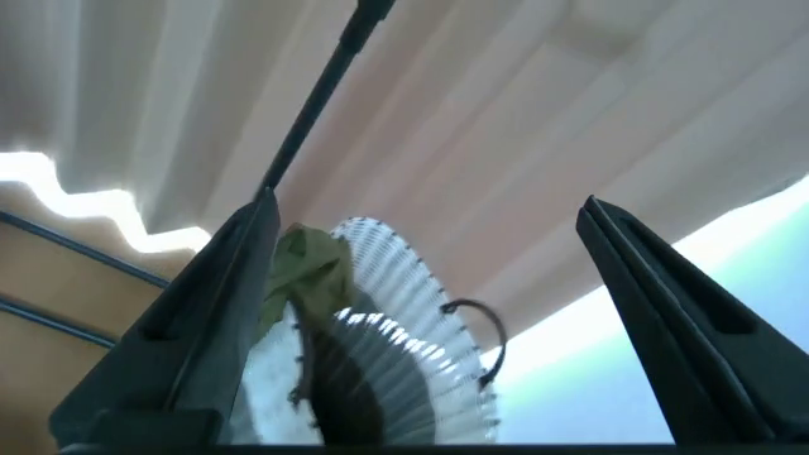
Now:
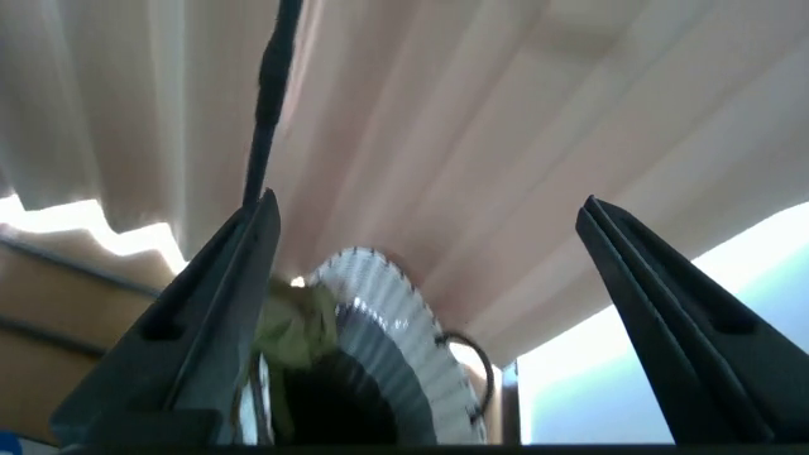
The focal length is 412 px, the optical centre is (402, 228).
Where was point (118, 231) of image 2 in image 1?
[69, 192]
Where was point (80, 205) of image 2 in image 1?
[23, 155]
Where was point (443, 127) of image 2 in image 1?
[456, 108]
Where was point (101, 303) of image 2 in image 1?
[46, 266]
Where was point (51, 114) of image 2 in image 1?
[24, 34]
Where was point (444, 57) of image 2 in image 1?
[475, 37]
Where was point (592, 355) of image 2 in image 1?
[555, 348]
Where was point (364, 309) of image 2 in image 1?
[362, 281]
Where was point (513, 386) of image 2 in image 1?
hidden
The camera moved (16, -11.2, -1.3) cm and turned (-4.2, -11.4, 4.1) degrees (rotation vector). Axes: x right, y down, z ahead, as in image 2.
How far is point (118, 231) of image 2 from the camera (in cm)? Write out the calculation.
Match in image 1: (69, 192)
Lens distortion: small
Corrected for the turn = (69, 192) rotated by (4.2, 11.4, -4.1) degrees = (183, 186)
Disparity in x = 183 - 118 = 65 px
Pixels from centre = 183 - 402 = -219 px
Depth = (focal length * move right - pixels from centre * move ahead) / disparity = (412 * 16 - (-219) * (-1.3)) / 65 = (6592 - 284.7) / 65 = 6307.3 / 65 = 97.0 cm
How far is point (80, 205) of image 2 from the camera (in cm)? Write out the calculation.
Match in image 1: (23, 155)
Lens distortion: small
Corrected for the turn = (23, 155) rotated by (4.2, 11.4, -4.1) degrees = (145, 157)
Disparity in x = 145 - 80 = 65 px
Pixels from centre = 145 - 402 = -257 px
Depth = (focal length * move right - pixels from centre * move ahead) / disparity = (412 * 16 - (-257) * (-1.3)) / 65 = (6592 - 334.1) / 65 = 6257.9 / 65 = 96.3 cm
